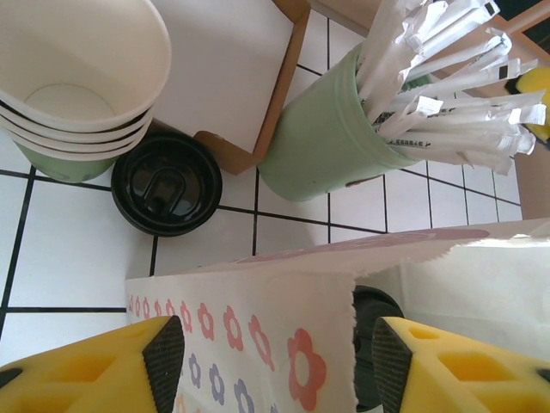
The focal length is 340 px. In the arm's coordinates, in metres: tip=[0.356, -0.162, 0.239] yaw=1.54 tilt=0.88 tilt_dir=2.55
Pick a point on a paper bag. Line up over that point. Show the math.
Paper bag: at (268, 320)
Going straight down, the gripper lands at: (217, 322)
Gap right in the image ~ -0.008 m, ignoring height (the point only appears right of the landing spot because of the viewpoint)
Gap up in the image ~ 0.004 m
Image right, in the arm's axes = (cos(yaw), sin(yaw)) = (cos(1.54), sin(1.54)) = (0.031, 1.000)
Image up, in the arm's axes = (-sin(yaw), cos(yaw)) = (-1.000, 0.031)
Move = gap right * image right + gap up * image up = -0.008 * (0.031, 1.000) + 0.004 * (-1.000, 0.031) = (-0.004, -0.008) m
Goal = tip + move = (0.356, -0.162) + (-0.004, -0.008) = (0.352, -0.170) m
Length of the move = sqrt((-0.004)**2 + (-0.008)**2) = 0.009 m
Lined up before the move (within 0.02 m)? 0.009 < 0.02, so yes
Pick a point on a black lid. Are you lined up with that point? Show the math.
Black lid: at (167, 181)
Going straight down, the gripper lands at: (217, 322)
Gap right in the image ~ 0.019 m, ignoring height (the point only appears left of the landing spot because of the viewpoint)
Gap up in the image ~ 0.107 m
Image right, in the arm's axes = (cos(yaw), sin(yaw)) = (cos(1.54), sin(1.54)) = (0.031, 1.000)
Image up, in the arm's axes = (-sin(yaw), cos(yaw)) = (-1.000, 0.031)
Move = gap right * image right + gap up * image up = 0.019 * (0.031, 1.000) + 0.107 * (-1.000, 0.031) = (-0.106, 0.022) m
Goal = tip + move = (0.356, -0.162) + (-0.106, 0.022) = (0.250, -0.140) m
Length of the move = sqrt((-0.106)**2 + 0.022**2) = 0.108 m
Lined up (within 0.02 m)? 0.108 >= 0.02, so no
